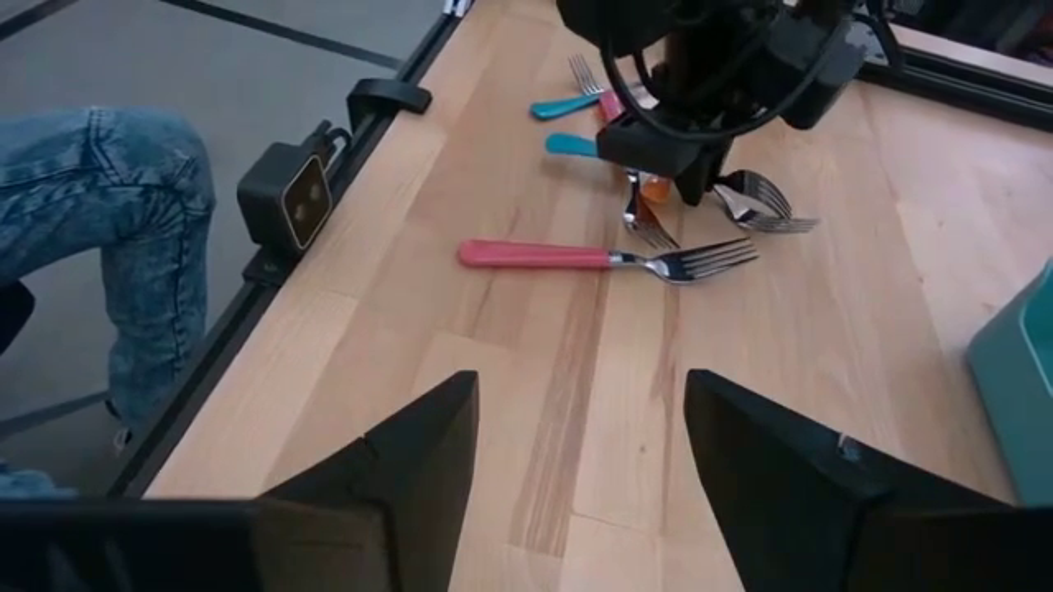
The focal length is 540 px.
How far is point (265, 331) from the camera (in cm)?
28.5
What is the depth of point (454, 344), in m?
0.300
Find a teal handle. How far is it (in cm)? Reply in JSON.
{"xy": [550, 109], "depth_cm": 44.2}
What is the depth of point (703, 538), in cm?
25.7
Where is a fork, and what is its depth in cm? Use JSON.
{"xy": [681, 265], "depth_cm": 36.1}
